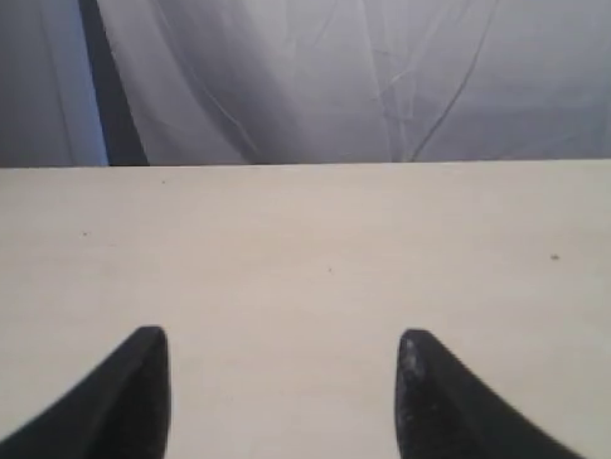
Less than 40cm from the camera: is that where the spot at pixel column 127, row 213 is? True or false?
False.
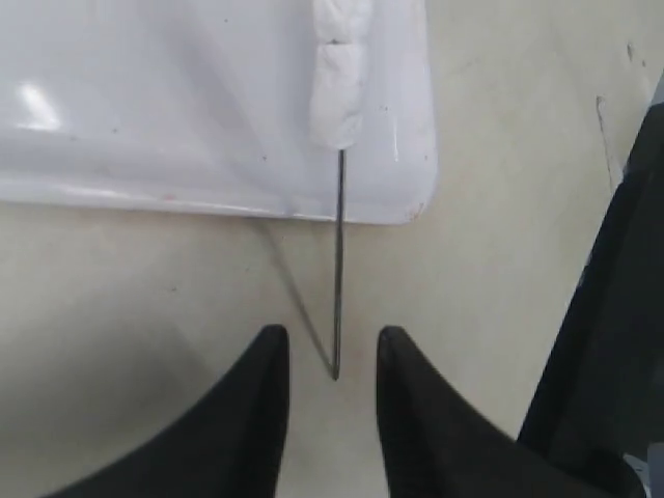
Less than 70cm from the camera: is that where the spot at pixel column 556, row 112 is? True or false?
True.
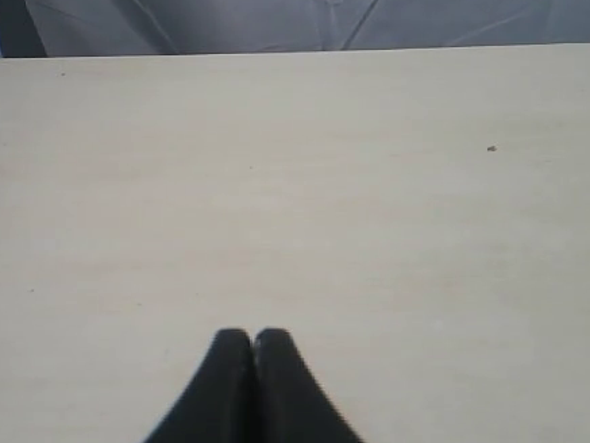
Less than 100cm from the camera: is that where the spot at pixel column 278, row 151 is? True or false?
True.
